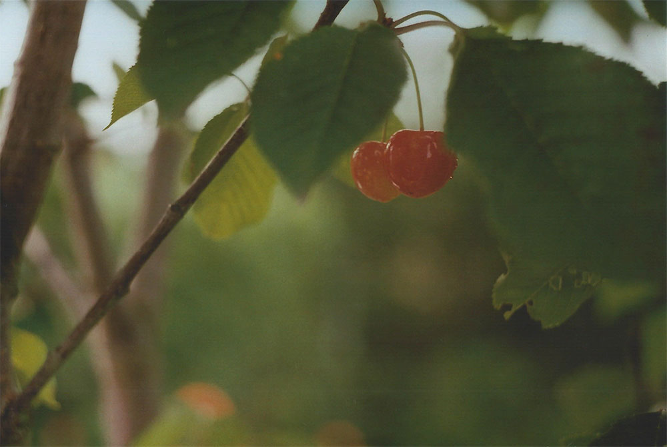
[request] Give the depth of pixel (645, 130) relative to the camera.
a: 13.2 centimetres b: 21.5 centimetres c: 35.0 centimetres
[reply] b
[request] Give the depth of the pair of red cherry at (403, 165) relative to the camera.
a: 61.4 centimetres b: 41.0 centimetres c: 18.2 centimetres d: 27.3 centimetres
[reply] d
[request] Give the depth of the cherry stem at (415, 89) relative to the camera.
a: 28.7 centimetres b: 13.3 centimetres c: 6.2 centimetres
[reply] a
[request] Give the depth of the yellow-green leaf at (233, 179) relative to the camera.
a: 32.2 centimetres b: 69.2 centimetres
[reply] a
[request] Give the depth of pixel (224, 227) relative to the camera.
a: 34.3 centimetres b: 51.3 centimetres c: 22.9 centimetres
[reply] a
